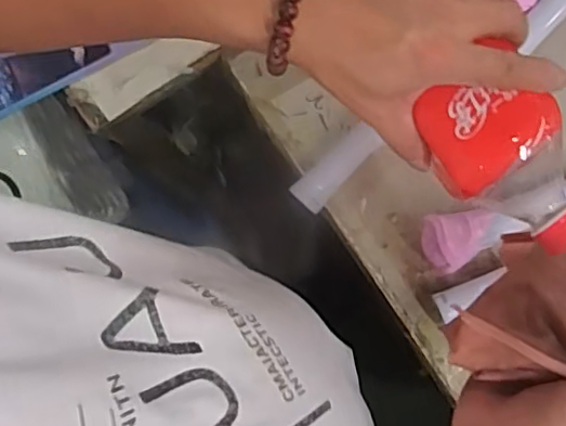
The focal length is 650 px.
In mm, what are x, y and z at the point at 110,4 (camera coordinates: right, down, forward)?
(-79, -100, 330)

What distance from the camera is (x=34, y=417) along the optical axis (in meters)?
0.234

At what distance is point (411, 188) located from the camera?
601 millimetres

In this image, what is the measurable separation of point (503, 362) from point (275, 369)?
5.25 inches

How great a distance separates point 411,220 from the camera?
1.960 feet

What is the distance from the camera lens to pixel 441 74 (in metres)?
0.306

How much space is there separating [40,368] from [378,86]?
187mm

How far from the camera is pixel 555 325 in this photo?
1.229 ft

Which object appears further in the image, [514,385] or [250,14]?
[514,385]

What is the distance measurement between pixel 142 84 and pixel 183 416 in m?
0.438

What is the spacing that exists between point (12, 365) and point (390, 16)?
206 mm

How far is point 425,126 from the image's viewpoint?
1.097 feet

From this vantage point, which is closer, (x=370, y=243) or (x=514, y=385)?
(x=514, y=385)

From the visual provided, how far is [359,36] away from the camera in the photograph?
0.301 meters

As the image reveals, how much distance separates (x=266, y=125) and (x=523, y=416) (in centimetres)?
39.5

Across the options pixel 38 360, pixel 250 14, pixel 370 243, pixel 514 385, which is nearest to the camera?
pixel 38 360

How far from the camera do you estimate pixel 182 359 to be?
31.2 cm

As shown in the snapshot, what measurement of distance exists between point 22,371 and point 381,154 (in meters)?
0.427

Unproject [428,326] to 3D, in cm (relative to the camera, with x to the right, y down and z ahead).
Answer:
(13.3, 10.3, 57.8)

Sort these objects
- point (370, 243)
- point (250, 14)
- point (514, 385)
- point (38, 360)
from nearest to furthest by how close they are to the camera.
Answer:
point (38, 360) → point (250, 14) → point (514, 385) → point (370, 243)

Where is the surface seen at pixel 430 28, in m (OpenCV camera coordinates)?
(0.069, -0.086, 0.295)

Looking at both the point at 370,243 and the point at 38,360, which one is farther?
the point at 370,243

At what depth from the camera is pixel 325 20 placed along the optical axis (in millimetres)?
303
